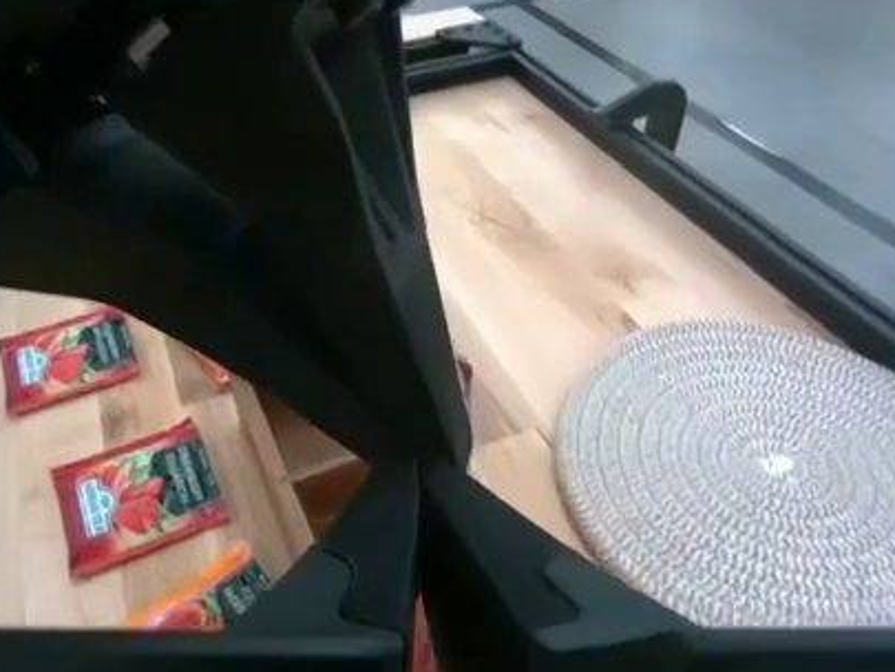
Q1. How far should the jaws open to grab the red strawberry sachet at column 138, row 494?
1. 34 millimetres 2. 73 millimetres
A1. 2

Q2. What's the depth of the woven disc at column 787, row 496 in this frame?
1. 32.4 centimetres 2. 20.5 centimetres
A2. 1

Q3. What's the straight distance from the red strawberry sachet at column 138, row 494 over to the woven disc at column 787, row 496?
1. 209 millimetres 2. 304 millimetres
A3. 2

